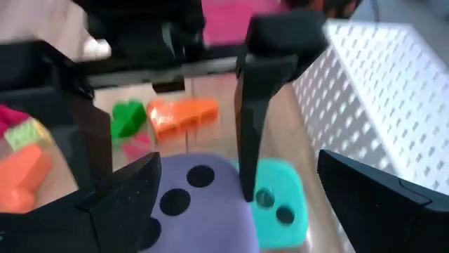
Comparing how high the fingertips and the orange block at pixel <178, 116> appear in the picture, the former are lower.
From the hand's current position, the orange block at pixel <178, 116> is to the left.
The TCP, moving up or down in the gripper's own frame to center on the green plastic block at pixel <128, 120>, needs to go 4.4 cm down.
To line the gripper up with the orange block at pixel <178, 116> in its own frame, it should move 7.3 cm left and 4.4 cm down.
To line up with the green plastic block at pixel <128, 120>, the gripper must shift left.
